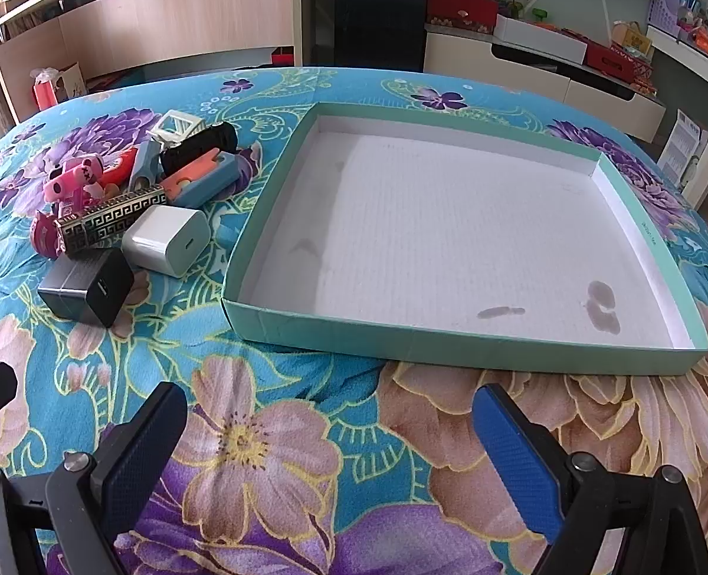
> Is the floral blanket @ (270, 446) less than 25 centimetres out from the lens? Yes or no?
yes
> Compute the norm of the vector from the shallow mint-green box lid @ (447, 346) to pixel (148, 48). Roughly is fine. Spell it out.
one hundred seventy-four centimetres
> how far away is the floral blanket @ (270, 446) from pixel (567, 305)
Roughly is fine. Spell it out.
nineteen centimetres
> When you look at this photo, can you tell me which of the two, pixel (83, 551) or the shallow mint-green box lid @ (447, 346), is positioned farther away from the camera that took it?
the shallow mint-green box lid @ (447, 346)
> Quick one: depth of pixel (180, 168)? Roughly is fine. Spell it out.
twenty-five centimetres
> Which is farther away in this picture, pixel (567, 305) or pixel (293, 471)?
pixel (567, 305)
